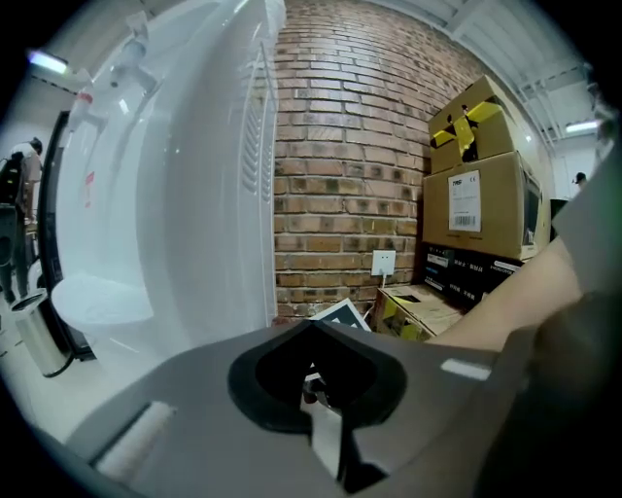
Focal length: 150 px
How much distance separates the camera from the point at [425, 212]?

41.8 cm

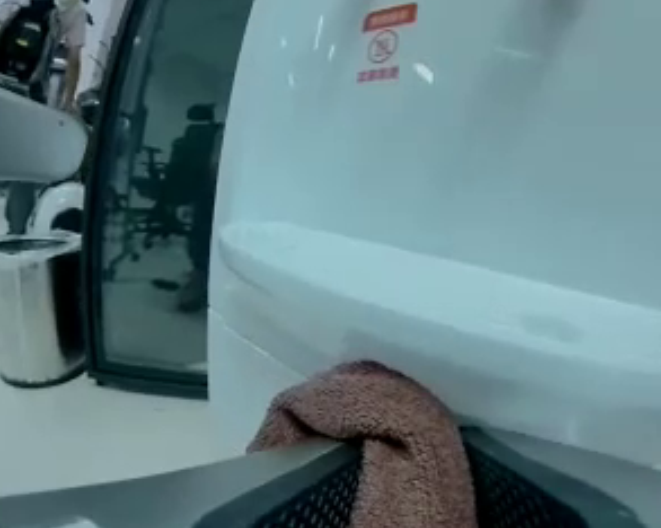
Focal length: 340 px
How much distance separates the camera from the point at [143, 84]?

64.9 cm

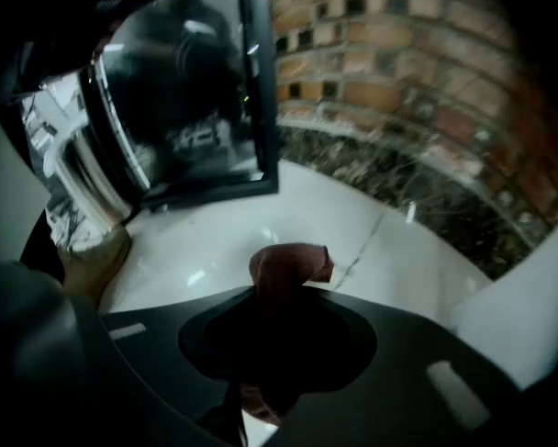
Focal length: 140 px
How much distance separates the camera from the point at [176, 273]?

20.7 cm

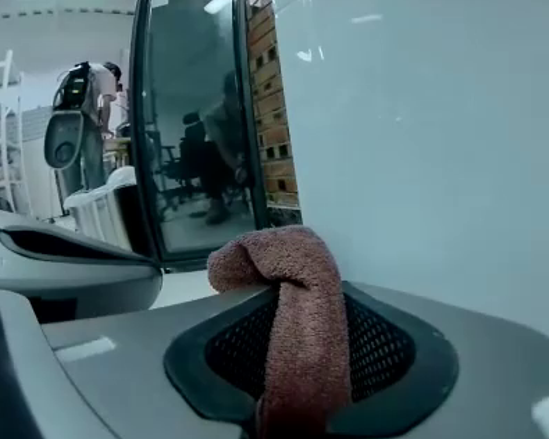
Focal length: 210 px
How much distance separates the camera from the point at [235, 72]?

52.4 cm

